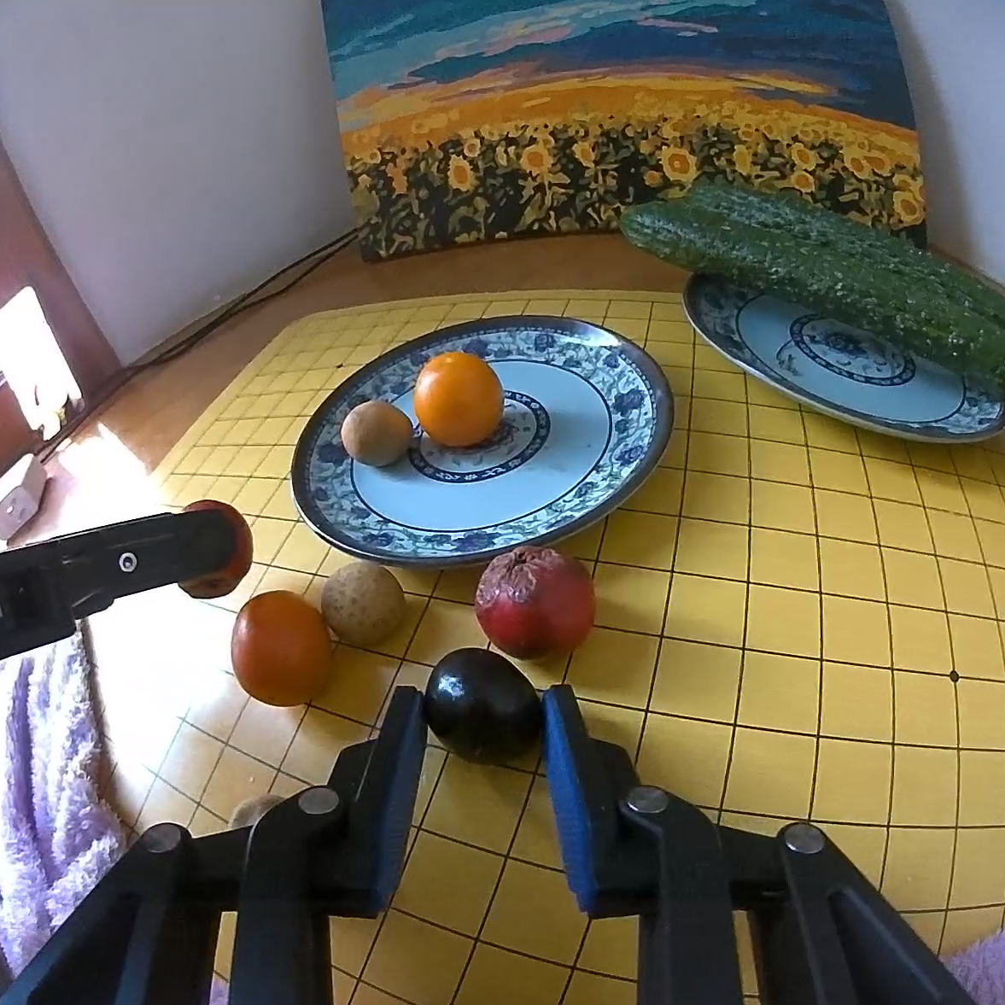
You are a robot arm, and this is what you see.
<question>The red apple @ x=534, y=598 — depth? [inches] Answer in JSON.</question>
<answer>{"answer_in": 4.8}</answer>
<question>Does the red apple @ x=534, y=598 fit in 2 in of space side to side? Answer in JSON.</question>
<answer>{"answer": true}</answer>
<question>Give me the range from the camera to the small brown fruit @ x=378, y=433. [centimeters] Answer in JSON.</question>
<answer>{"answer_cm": 18.7}</answer>
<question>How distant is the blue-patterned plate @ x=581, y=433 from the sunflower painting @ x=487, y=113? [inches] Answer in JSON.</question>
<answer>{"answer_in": 12.9}</answer>
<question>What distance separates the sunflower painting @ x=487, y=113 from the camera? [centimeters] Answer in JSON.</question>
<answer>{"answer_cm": 30.0}</answer>
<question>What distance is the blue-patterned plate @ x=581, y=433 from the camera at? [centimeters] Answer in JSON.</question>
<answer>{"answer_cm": 18.8}</answer>
